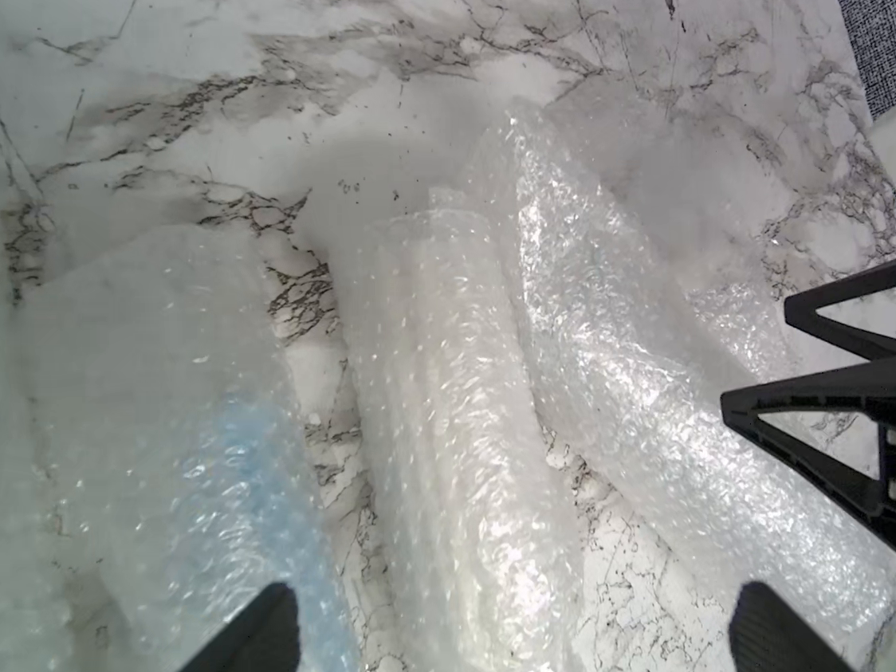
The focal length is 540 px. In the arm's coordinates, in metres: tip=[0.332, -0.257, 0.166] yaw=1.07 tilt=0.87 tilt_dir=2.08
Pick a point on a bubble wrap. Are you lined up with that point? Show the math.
Bubble wrap: pixel (471, 500)
Where the gripper would land if it went straight down: (335, 525)
Offset right in the image ~ 0.040 m
Offset up in the image ~ 0.007 m
Image right, in the arm's axes = (cos(yaw), sin(yaw)) = (cos(1.07), sin(1.07)) = (0.480, 0.877)
Image up, in the arm's axes = (-sin(yaw), cos(yaw)) = (-0.877, 0.480)
Move = offset right * image right + offset up * image up = 0.040 * (0.480, 0.877) + 0.007 * (-0.877, 0.480) = (0.013, 0.038) m
Goal = tip + move = (0.332, -0.257) + (0.013, 0.038) = (0.345, -0.219) m
Distance to move = sqrt(0.013**2 + 0.038**2) = 0.040 m
Lined up (within 0.02 m)? 0.040 >= 0.02, so no
